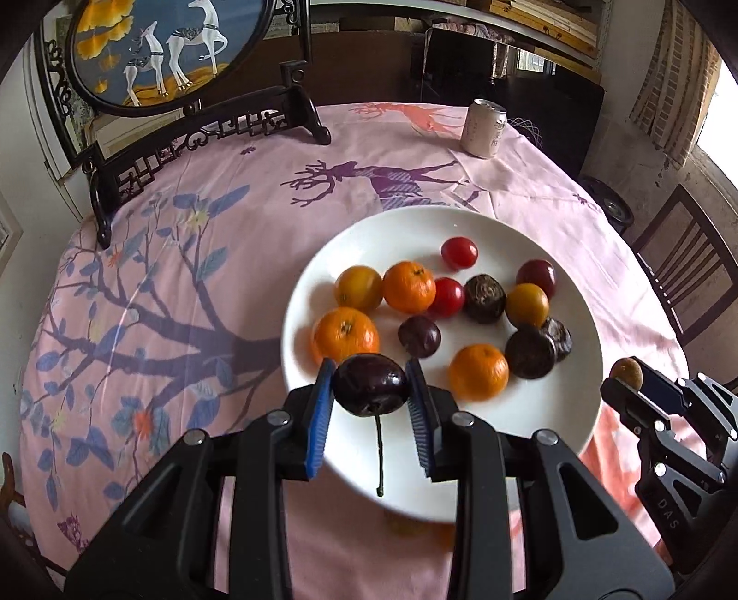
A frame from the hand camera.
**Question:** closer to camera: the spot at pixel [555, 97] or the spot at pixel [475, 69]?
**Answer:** The spot at pixel [555, 97]

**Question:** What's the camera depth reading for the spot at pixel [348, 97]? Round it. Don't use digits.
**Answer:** Eighty-nine centimetres

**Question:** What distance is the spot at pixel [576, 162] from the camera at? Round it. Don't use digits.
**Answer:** One hundred six centimetres

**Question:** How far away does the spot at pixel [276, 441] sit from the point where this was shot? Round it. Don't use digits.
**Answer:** Seven centimetres

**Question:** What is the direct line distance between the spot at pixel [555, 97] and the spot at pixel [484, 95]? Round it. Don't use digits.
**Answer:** One hundred six centimetres

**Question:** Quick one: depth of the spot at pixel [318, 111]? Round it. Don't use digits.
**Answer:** Forty-eight centimetres

